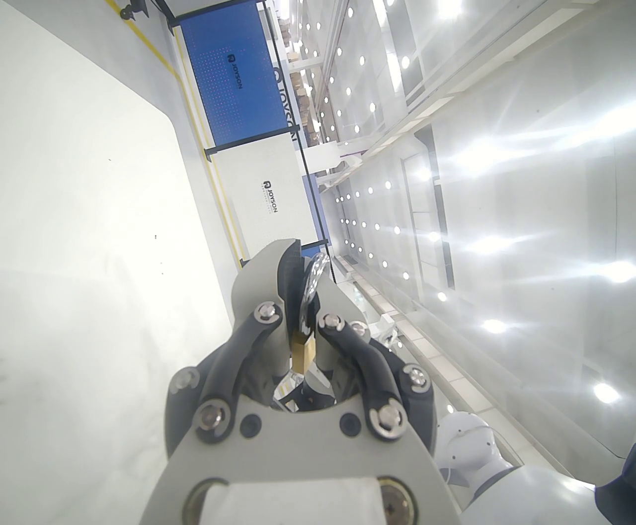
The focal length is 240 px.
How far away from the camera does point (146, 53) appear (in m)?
1.91

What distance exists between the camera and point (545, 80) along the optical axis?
2.59 metres

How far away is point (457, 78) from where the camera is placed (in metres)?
3.31

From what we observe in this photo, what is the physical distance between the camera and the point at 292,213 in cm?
300.4

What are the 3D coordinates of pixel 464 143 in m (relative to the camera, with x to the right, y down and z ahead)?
(2.668, -2.029, 3.940)

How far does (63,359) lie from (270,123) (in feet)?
10.65

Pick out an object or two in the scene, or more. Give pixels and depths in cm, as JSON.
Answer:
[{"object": "padlock", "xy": [304, 350], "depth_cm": 11.2}, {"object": "table", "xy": [75, 222], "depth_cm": 25.1}, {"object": "silver shackle", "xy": [315, 271], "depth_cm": 11.8}]

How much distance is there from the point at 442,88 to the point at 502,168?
1.55 metres

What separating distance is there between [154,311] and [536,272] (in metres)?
4.76

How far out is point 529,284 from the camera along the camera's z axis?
139.07 inches

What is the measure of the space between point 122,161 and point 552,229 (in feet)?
14.79

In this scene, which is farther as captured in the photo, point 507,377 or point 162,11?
point 507,377

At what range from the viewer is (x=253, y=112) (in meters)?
2.88

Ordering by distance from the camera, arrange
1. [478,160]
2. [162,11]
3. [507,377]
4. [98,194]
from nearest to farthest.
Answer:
1. [98,194]
2. [162,11]
3. [478,160]
4. [507,377]

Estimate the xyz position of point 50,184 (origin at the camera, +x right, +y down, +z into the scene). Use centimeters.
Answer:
(-26.9, -8.1, 22.7)

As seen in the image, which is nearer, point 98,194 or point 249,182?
point 98,194

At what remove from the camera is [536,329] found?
11.818 ft

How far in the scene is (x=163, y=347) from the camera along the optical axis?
36.0 cm
